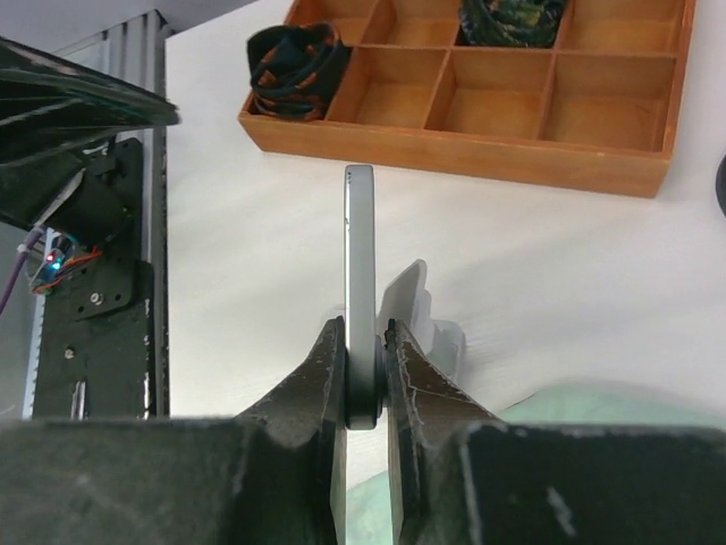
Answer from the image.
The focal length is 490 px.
Comparing how far point 66,308 and point 466,374 are from the camera, the nearer is point 466,374.
Point 474,267 is at a depth of 14.5 inches.
From the camera's viewpoint, the farther of point 601,243 and point 327,108 is point 327,108.
